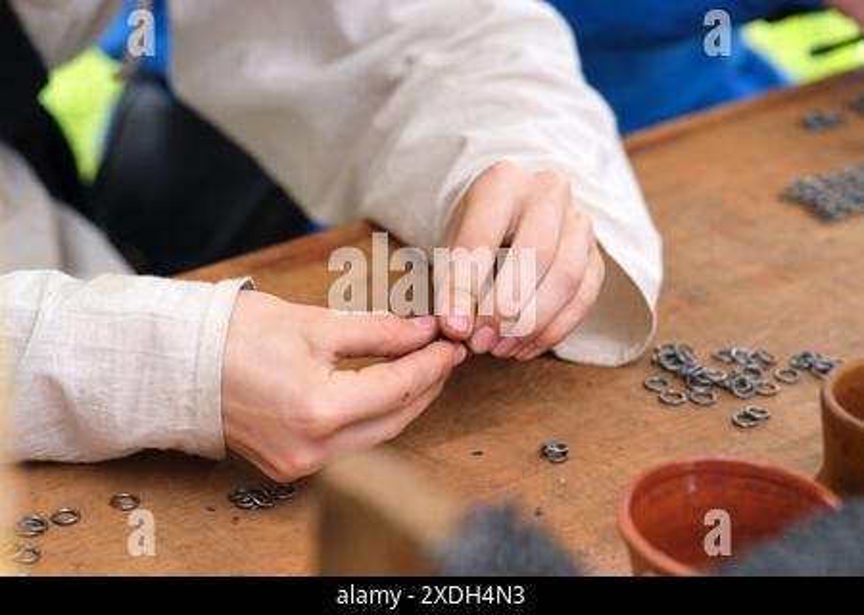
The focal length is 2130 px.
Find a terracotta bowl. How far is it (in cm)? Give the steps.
Pixel: (705, 491)
Opposite edges: (621, 531), (826, 489)
Apparent size = √((826 − 621)² + (531 − 489)²) = 209 px
True size ≈ 9.4 cm
Depth = focal length × true size ÷ apparent size = 2130 × 9.4 ÷ 209 = 95.8 cm
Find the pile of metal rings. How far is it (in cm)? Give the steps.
Pixel: (732, 377)
Opposite edges: (644, 381), (840, 362)
Apparent size = √((840 − 644)² + (381 − 362)²) = 197 px
True size ≈ 11.2 cm
Depth = focal length × true size ÷ apparent size = 2130 × 11.2 ÷ 197 = 121.1 cm
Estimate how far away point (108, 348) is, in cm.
110.7
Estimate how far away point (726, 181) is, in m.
1.461
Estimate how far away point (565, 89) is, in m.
1.370
